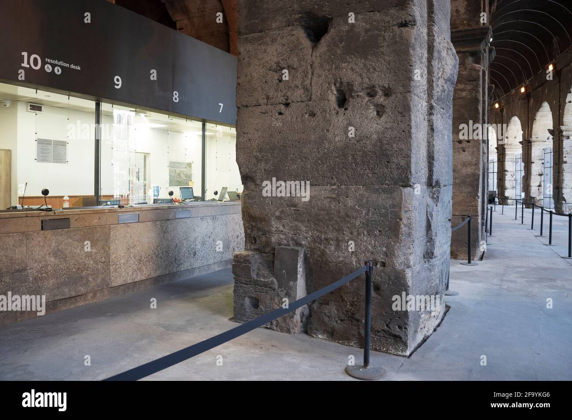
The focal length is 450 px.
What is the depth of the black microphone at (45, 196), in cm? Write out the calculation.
Edges: (43, 188), (46, 211)
True span parallel to the image plane: about 28.2 cm
Span in pixels = sqrt((46 - 43)^2 + (211 - 188)^2) = 23 px
Depth = focal length * true span / span in pixels = 450 * 28.2 / 23 = 551.7 cm
